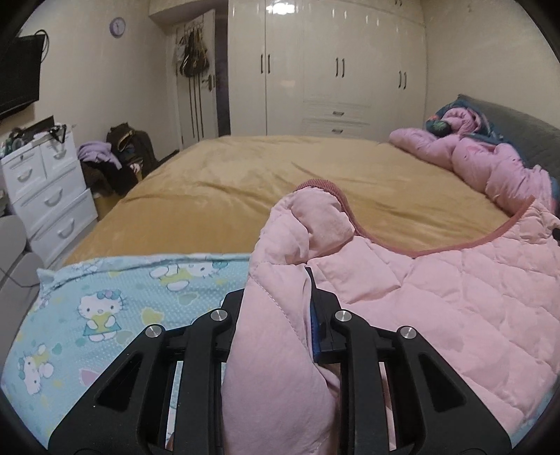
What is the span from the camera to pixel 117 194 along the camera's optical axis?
1063mm

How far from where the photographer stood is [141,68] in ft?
5.14

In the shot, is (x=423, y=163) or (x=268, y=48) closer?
(x=423, y=163)

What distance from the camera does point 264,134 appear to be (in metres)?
2.22

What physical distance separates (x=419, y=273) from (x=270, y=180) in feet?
1.75

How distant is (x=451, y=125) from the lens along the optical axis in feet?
3.03

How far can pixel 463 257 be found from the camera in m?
0.23

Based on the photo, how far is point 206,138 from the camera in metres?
2.51

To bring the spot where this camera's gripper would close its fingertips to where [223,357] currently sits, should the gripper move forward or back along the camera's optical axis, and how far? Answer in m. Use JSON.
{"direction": "back", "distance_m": 0.067}

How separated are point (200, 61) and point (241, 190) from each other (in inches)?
91.95

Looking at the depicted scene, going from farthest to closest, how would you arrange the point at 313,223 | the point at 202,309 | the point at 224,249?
1. the point at 224,249
2. the point at 202,309
3. the point at 313,223

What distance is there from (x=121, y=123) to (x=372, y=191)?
2216mm

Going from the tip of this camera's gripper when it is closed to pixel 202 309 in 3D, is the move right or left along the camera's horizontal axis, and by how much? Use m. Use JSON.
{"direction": "left", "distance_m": 0.109}

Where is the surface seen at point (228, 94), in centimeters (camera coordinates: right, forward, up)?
(-55.7, 198.0, 138.7)

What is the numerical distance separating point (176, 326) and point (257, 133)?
2.27 m

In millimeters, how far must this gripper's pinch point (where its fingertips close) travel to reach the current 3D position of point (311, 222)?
61

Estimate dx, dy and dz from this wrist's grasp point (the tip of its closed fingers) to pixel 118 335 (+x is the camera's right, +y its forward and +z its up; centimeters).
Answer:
(-22.6, 7.7, -12.3)

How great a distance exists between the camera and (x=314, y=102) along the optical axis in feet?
6.68

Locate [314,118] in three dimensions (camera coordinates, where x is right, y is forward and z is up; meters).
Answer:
(0.379, 2.136, 1.145)

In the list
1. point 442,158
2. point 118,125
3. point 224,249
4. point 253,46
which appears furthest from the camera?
point 253,46

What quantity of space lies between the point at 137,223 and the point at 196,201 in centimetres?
16.8

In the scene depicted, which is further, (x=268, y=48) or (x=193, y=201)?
(x=268, y=48)

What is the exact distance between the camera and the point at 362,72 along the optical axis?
1.82m

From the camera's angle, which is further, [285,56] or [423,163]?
[285,56]

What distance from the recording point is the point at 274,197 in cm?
55.6

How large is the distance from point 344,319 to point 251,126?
238.1 centimetres

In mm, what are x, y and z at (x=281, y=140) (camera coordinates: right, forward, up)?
(9, 1242, 503)
